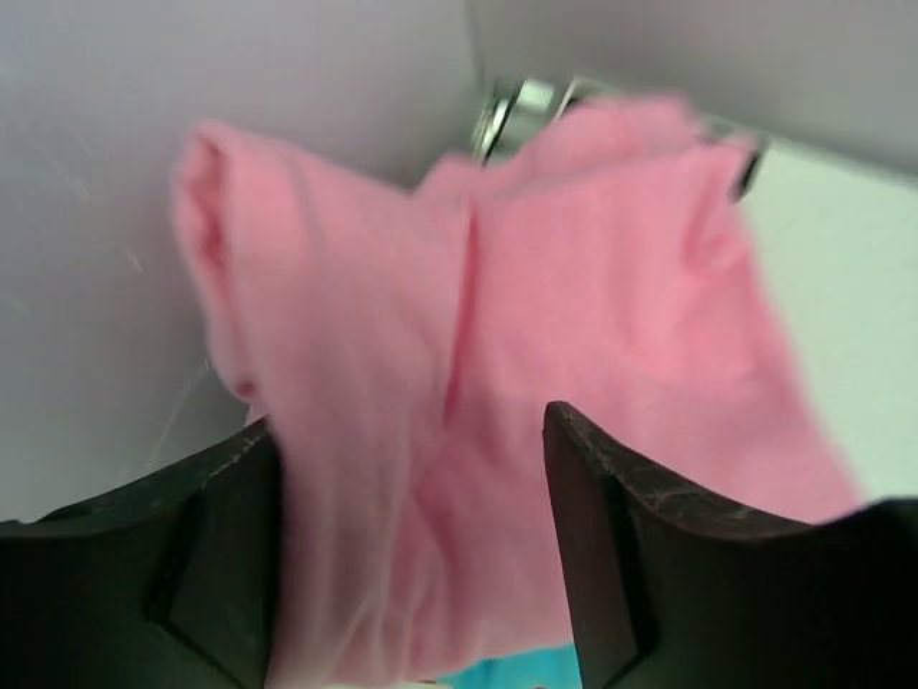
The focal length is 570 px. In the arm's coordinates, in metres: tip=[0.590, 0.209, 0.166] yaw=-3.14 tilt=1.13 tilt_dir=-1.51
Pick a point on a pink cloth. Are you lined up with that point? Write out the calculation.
Pink cloth: at (489, 319)
Where the gripper would land, going straight down: (449, 429)
Gap right in the picture ≈ 0.014 m
Gap up in the picture ≈ 0.040 m
Picture right, in the arm's axes = (cos(yaw), sin(yaw)) = (cos(-3.14), sin(-3.14)) = (-1.000, -0.002)
Picture up, in the arm's axes = (-sin(yaw), cos(yaw)) = (0.002, -1.000)
Move = gap right · picture right + gap up · picture up = 0.014 · (-1.000, -0.002) + 0.040 · (0.002, -1.000) = (-0.014, -0.040) m
New position = tip + move = (0.590, 0.209) + (-0.014, -0.040) = (0.576, 0.169) m
Distance to move = √((-0.014)² + (-0.040)²) = 0.042 m
Lined up (within 0.02 m)? 0.042 ≥ 0.02, so no
